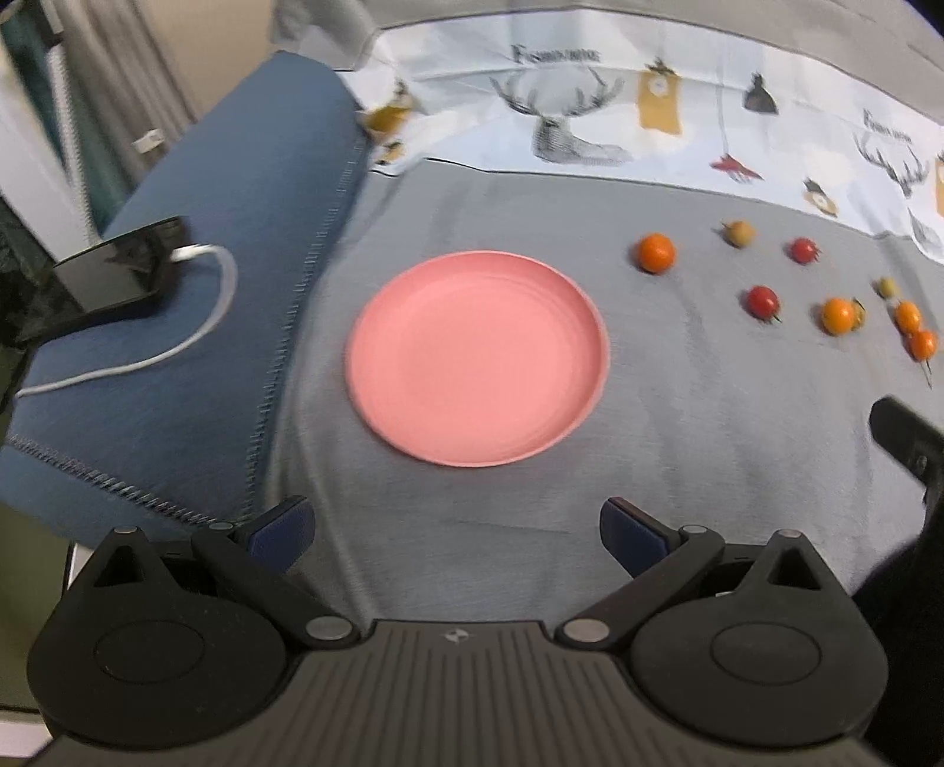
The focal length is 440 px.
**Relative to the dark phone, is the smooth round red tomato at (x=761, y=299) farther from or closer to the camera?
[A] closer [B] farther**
B

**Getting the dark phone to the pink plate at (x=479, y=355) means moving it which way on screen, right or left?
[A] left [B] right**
B

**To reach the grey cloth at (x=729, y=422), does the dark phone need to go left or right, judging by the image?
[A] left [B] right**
B

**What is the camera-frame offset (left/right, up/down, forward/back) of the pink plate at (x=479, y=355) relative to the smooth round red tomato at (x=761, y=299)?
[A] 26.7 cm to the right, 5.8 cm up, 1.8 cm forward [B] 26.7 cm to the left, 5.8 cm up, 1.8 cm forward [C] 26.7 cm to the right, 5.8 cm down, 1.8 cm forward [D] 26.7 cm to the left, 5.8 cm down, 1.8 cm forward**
D

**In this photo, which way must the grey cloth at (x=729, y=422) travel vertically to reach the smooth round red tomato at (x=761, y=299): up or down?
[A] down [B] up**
B

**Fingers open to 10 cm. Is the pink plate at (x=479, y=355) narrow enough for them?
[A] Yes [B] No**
B

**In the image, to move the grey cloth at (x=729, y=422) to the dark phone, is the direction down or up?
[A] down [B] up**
B

